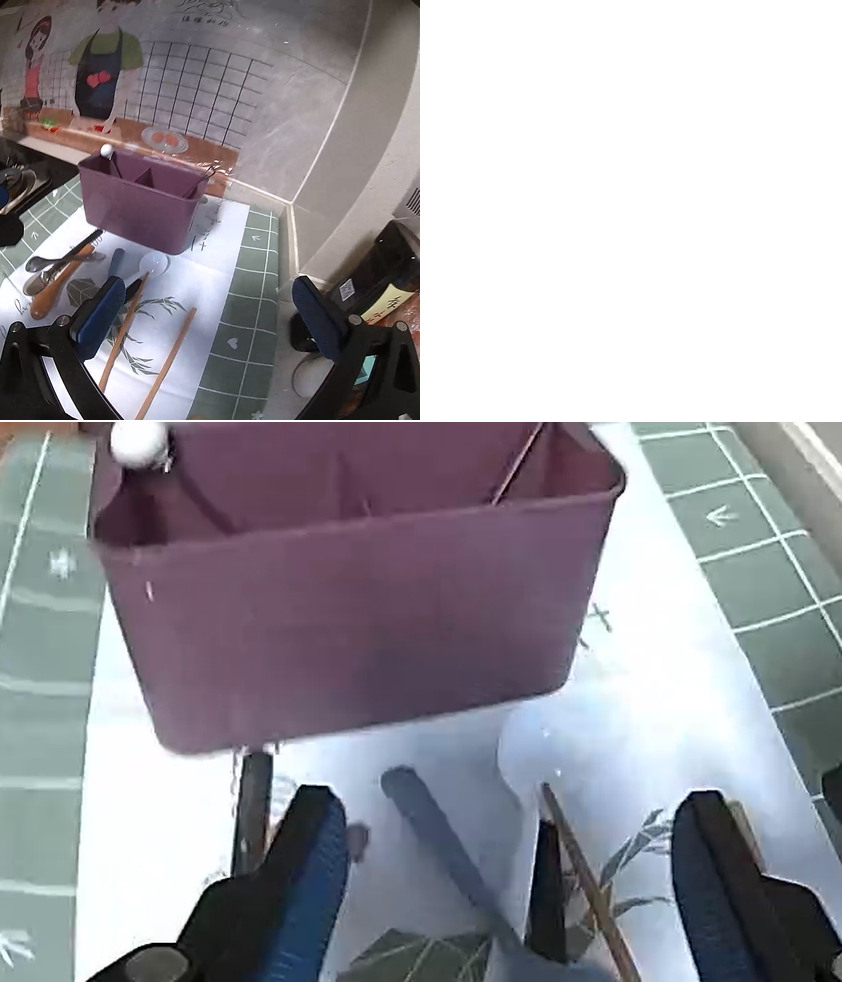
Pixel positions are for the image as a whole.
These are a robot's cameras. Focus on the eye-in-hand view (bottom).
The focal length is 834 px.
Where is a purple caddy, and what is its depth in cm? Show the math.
Position in the image: (353, 580)
Endpoints: (110, 588), (615, 507)
Size in pixels = sqrt((615 - 110)^2 + (588 - 507)^2) = 511 px
Real size ≈ 17.8 cm
Depth = focal length * real size / size in pixels = 834 * 17.8 / 511 = 29.1 cm
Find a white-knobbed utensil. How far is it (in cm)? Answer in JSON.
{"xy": [140, 438], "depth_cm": 27.9}
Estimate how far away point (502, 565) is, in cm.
30.0
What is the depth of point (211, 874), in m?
0.282
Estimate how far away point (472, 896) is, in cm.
29.1
